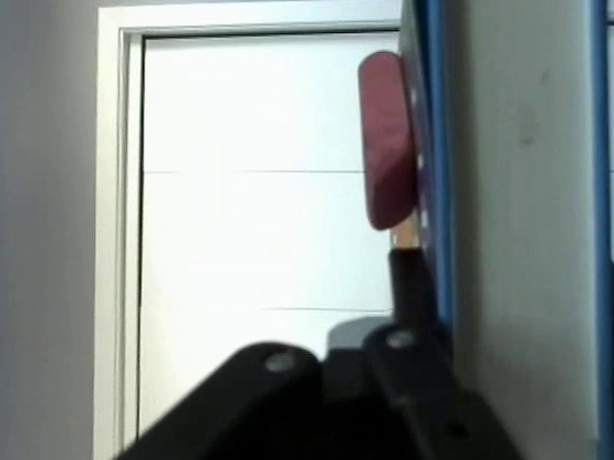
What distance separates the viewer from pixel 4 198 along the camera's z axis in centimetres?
239.6

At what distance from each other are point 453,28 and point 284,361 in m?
0.067

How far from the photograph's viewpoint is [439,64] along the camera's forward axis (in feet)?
0.462

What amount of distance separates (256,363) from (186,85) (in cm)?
224.7

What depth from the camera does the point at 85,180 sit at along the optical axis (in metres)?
2.350

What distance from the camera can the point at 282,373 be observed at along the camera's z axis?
116 mm

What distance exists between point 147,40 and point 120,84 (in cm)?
16.3

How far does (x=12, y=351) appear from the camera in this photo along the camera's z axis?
2.391 meters

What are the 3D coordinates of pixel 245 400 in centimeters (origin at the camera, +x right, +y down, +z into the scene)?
(-0.8, 2.3, 11.0)

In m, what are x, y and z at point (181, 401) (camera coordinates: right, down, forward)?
(-0.017, 0.023, 0.112)

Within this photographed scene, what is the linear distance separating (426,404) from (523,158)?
0.058 meters

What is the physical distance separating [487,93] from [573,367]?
2.01 inches

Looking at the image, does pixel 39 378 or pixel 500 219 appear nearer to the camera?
pixel 500 219

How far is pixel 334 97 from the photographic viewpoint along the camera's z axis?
222.6 centimetres

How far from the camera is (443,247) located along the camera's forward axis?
0.142 m

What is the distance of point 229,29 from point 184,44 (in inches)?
5.56

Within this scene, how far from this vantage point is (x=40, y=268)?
2.376m

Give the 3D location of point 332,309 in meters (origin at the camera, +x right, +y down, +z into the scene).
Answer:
(0.072, 0.215, 2.213)

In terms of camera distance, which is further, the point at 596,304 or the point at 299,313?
the point at 299,313

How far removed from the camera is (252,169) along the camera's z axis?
2257mm

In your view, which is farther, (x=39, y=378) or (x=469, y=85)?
(x=39, y=378)
